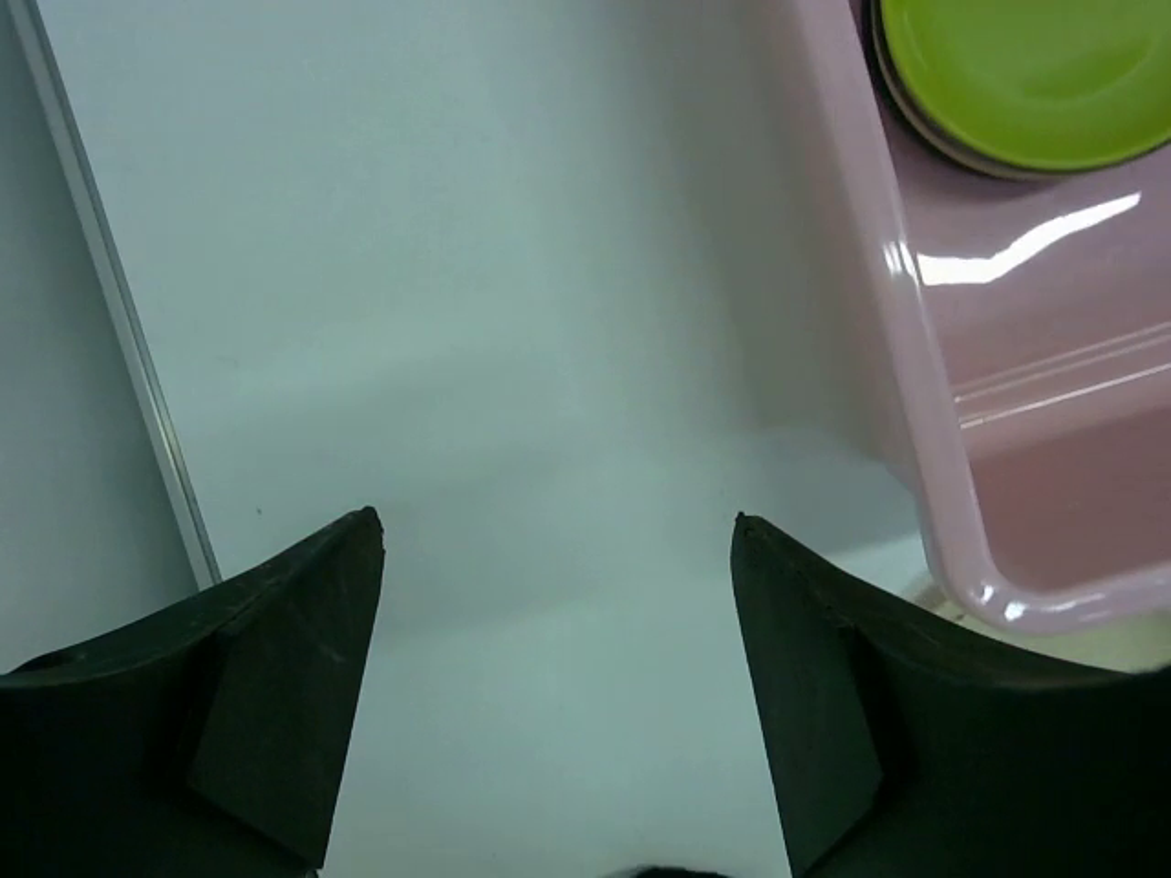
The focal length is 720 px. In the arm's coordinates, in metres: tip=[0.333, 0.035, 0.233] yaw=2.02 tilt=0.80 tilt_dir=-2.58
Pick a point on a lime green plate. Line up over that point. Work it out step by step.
Lime green plate: pixel (1038, 83)
Going straight down, the gripper lands at: (625, 444)
Offset right in the picture ≈ 0.178 m
Offset up in the picture ≈ 0.156 m
Picture right, in the arm's axes = (cos(yaw), sin(yaw)) = (cos(2.02), sin(2.02)) = (-0.434, 0.901)
Picture up, in the arm's axes = (-sin(yaw), cos(yaw)) = (-0.901, -0.434)
Move = offset right × picture right + offset up × picture up = 0.178 × (-0.434, 0.901) + 0.156 × (-0.901, -0.434) = (-0.218, 0.093) m
Target = tip + move = (0.333, 0.035) + (-0.218, 0.093) = (0.115, 0.128) m
Distance to move = √((-0.218)² + 0.093²) = 0.237 m
Lined up to begin with (within 0.02 m)? 0.237 ≥ 0.02, so no
